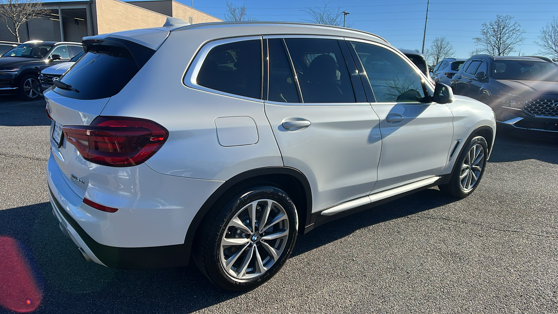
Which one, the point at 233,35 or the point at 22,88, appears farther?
the point at 22,88

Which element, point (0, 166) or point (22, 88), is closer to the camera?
point (0, 166)

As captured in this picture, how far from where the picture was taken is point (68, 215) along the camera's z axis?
91.1 inches

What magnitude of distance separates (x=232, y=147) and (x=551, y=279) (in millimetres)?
2689

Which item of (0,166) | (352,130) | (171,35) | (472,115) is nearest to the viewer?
(171,35)

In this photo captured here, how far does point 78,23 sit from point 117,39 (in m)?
44.1

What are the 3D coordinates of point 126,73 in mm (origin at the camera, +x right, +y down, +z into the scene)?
(-918, -506, 2232)

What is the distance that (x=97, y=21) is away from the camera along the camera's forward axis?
1112 inches

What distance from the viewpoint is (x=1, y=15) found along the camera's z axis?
30438mm

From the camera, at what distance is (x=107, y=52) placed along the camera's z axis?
8.15 ft

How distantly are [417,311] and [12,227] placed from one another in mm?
3464

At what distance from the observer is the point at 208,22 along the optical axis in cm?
269

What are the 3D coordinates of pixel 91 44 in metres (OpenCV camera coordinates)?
(-1.33, -0.80, 2.63)

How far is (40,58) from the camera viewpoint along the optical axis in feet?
36.6

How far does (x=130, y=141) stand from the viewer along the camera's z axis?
201 cm

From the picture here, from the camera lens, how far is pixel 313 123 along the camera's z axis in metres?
2.68

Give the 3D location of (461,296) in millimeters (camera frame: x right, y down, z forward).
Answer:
(1306, 997, 2643)

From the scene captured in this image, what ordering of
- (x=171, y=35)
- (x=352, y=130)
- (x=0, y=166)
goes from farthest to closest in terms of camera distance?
(x=0, y=166)
(x=352, y=130)
(x=171, y=35)

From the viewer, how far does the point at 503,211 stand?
4.17m

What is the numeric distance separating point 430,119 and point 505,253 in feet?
4.48

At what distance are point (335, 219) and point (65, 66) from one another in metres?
8.73

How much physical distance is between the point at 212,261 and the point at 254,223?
369 mm

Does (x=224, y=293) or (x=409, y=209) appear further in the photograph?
(x=409, y=209)
